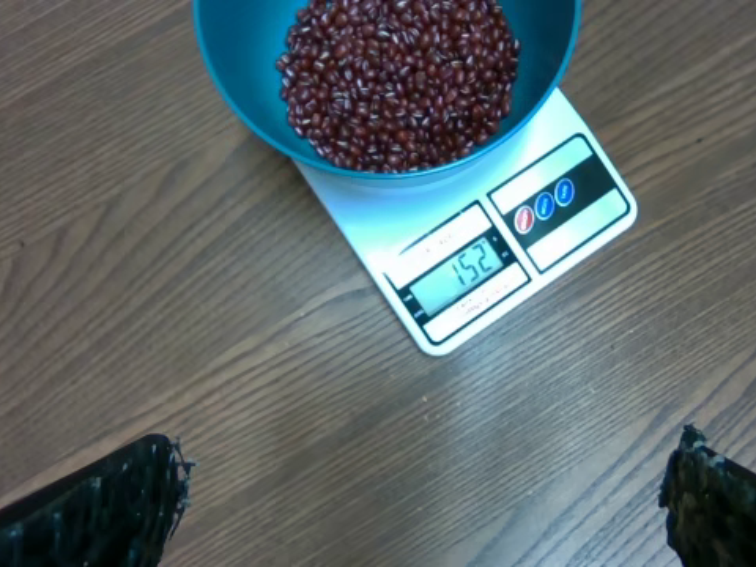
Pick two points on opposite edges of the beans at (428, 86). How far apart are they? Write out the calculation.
Real size: about 12.2 cm
Endpoints: (282, 86), (512, 86)
Size in pixels = 512 - 282 = 230 px
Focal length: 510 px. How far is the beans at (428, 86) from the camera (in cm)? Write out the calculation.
Distance = focal length * real size / size in pixels = 510 * 12.2 / 230 = 27.1 cm
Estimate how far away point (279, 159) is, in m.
0.315
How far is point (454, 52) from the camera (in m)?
0.265
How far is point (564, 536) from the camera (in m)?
0.289
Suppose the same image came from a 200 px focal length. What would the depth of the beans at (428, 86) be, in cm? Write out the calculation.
Distance = focal length * real size / size in pixels = 200 * 12.2 / 230 = 10.6 cm
